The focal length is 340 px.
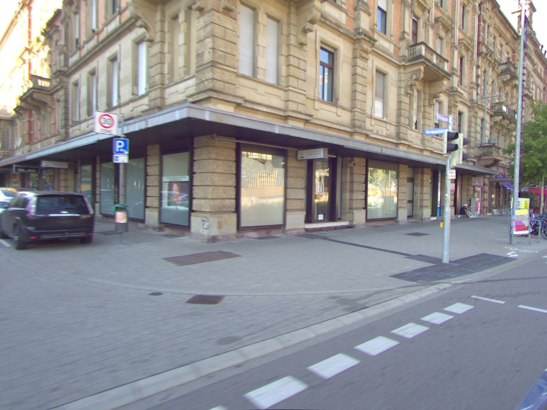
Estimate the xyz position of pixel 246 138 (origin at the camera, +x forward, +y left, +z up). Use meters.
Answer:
(10.72, 0.85, 2.01)

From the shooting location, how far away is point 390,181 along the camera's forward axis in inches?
680

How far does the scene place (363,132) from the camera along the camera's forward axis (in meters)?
15.3

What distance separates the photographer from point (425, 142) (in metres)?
19.5

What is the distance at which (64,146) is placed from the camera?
578 inches

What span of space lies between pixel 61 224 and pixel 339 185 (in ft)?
33.3

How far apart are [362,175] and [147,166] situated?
9175 mm

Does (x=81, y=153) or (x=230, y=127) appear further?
(x=81, y=153)

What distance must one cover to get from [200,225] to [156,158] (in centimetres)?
365

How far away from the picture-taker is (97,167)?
17201 millimetres

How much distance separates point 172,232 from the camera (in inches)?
455

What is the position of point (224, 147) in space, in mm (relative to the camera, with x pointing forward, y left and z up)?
(10397, 1478, 1706)

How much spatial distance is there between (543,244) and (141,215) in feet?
48.5

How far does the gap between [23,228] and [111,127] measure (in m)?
3.28

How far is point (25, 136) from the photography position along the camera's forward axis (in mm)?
28123

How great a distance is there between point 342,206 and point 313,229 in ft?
10.00

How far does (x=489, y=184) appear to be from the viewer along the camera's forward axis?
2771 centimetres

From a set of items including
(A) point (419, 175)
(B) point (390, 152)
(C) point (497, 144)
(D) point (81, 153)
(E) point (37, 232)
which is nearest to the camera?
(E) point (37, 232)

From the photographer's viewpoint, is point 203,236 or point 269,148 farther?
point 269,148

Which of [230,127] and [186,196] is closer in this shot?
[230,127]

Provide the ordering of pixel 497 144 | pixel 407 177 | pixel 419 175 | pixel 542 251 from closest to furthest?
pixel 542 251, pixel 407 177, pixel 419 175, pixel 497 144

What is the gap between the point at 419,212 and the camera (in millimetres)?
19925

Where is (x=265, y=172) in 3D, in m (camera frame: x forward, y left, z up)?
(11.56, 0.25, 1.08)
